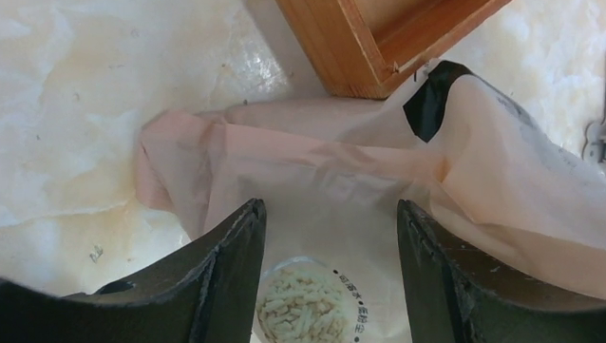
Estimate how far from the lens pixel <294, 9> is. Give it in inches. approximately 6.7 in
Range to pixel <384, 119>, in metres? approximately 0.155 m
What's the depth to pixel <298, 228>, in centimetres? approximately 15.0 cm
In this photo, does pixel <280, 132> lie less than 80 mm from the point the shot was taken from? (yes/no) no
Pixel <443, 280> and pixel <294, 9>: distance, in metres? approximately 0.127 m
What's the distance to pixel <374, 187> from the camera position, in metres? approximately 0.139 m
